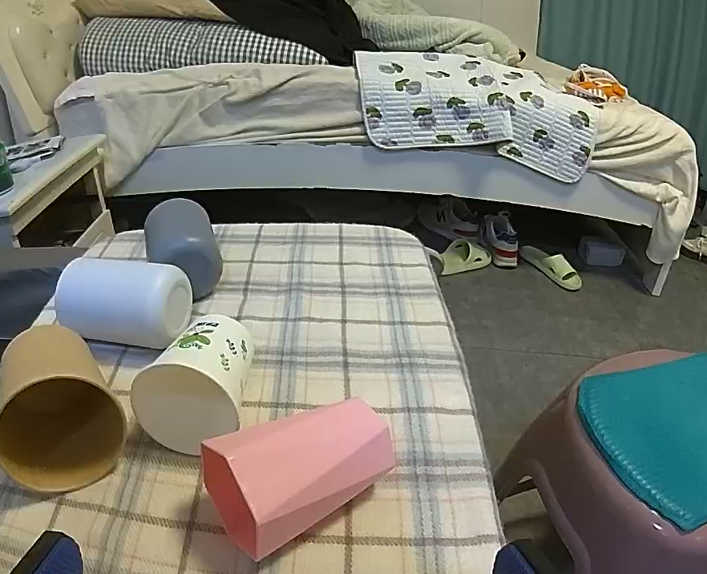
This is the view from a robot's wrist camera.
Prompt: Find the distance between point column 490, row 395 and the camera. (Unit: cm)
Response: Around 107.9 centimeters.

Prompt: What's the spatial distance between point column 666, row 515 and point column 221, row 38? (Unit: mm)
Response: It comes to 1515 millimeters.

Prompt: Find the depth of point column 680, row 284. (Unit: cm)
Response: Looks like 166.6 centimeters.

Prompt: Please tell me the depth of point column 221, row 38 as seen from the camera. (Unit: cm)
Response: It's 132.7 centimeters away.

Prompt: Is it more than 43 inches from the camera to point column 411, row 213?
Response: Yes.

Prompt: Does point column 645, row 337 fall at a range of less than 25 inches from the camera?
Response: No.

